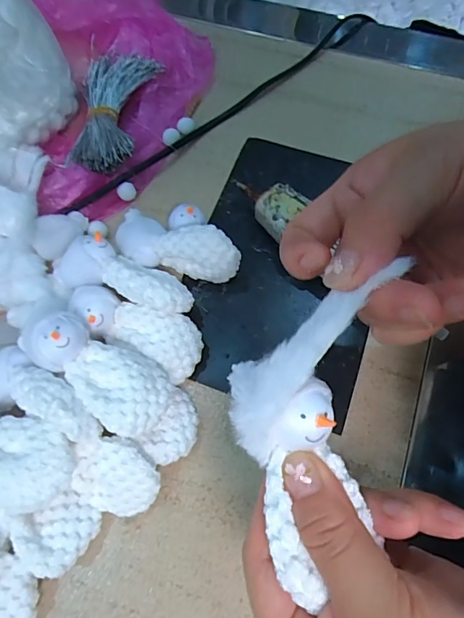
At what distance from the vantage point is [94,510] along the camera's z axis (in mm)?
228

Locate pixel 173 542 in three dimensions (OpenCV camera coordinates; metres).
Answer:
(-0.032, 0.126, 0.230)

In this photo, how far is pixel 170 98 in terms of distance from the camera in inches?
13.63

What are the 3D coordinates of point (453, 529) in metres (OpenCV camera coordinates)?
(0.074, 0.073, 0.142)

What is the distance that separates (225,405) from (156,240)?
11.2 centimetres

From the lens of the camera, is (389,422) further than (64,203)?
No

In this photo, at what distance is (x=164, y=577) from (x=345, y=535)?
0.443 feet

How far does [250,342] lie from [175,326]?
0.05m

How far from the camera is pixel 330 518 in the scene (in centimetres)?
13.7

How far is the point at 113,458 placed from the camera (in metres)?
0.22

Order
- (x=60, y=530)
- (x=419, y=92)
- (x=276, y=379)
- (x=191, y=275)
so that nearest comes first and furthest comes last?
(x=276, y=379)
(x=60, y=530)
(x=191, y=275)
(x=419, y=92)

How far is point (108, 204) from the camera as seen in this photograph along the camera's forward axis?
1.033 feet

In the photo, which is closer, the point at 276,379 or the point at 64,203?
the point at 276,379

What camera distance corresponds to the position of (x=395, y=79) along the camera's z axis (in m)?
0.36

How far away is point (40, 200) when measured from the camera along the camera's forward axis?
0.952ft

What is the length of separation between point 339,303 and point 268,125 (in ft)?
0.79

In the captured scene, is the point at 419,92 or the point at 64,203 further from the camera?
the point at 419,92

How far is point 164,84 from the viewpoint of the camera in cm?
34.5

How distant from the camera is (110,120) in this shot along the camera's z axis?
31.8 cm

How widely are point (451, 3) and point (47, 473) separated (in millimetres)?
764

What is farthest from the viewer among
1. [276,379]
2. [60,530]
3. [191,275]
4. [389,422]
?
[191,275]

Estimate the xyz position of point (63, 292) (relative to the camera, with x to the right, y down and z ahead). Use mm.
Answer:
(-110, -10, 278)
